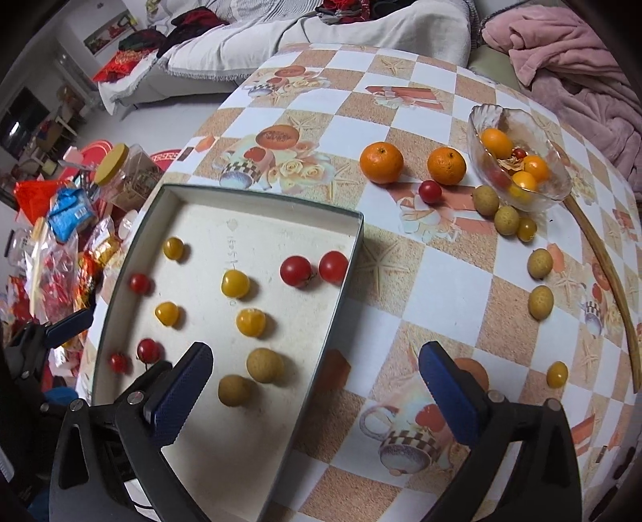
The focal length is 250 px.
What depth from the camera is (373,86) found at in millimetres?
256

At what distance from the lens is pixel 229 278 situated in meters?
0.179

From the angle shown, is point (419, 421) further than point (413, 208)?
No

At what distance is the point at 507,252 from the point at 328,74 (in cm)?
33.4

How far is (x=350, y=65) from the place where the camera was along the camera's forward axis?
0.910ft

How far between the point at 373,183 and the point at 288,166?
0.087 meters

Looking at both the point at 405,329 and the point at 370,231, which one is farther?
the point at 370,231

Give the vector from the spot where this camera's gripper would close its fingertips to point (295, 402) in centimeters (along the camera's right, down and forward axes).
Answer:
(-1.5, 5.8, 3.6)

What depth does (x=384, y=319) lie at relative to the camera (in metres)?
0.176

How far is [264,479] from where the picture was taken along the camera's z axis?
14.7cm

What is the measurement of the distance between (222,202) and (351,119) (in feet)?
0.563

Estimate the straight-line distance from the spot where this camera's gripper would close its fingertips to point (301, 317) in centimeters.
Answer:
5.5

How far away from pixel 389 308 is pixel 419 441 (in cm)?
10.9

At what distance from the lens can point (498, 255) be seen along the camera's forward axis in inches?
6.79

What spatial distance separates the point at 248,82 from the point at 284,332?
391mm

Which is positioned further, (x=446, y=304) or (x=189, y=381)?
(x=446, y=304)

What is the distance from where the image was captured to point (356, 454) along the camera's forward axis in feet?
0.489

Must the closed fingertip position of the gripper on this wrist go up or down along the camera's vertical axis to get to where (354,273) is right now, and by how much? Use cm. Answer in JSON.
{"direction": "up", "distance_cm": 3.7}

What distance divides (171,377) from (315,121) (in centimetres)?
28.2

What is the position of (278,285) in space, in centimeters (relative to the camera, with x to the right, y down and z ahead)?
(-2.9, 0.9, 19.3)

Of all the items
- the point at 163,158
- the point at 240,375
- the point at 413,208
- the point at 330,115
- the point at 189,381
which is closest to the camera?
the point at 189,381

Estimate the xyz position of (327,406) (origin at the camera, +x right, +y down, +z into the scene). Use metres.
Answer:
(0.009, 0.098, 0.164)

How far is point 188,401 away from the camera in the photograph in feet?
0.262

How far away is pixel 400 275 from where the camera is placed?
0.184 m

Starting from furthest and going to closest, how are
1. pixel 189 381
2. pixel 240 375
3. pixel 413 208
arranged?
pixel 413 208
pixel 240 375
pixel 189 381

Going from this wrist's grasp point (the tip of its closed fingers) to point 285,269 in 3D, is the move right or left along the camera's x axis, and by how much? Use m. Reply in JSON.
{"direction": "left", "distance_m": 0.022}

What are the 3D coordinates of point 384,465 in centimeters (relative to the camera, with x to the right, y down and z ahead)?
(5.3, 14.7, 14.2)
